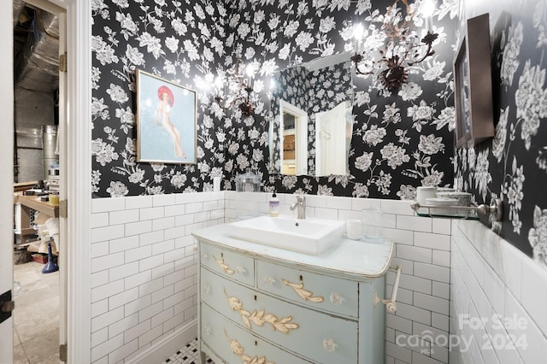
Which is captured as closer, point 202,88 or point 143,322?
point 143,322

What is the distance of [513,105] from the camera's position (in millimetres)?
497

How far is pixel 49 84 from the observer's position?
3.85 metres

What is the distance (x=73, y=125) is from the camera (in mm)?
1301

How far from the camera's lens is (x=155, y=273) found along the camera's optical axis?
1.69 m

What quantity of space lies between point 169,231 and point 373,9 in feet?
7.17

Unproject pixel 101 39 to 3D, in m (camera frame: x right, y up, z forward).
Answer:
(-1.09, 0.90, 1.40)

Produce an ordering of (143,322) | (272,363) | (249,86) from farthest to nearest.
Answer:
1. (249,86)
2. (143,322)
3. (272,363)

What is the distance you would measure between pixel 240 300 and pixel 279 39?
202 centimetres

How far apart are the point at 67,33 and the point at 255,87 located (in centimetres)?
129

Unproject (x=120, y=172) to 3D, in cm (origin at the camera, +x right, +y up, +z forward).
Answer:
(-104, 7, 150)

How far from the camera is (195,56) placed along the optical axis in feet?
6.46

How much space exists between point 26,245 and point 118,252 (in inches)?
148

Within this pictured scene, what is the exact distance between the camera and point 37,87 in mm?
3951

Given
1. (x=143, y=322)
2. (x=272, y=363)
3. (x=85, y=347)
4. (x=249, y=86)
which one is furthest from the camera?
(x=249, y=86)

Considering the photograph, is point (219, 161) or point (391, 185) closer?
point (391, 185)

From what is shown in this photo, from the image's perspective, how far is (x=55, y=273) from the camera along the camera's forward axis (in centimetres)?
322

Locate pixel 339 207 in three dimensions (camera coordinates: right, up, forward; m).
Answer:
(0.48, -0.18, 1.61)

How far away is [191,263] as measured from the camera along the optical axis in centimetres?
197

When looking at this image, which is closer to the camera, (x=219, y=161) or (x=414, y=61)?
(x=414, y=61)

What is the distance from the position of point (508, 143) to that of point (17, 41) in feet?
17.3

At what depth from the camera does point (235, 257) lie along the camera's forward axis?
1.27 meters

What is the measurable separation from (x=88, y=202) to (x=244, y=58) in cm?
175
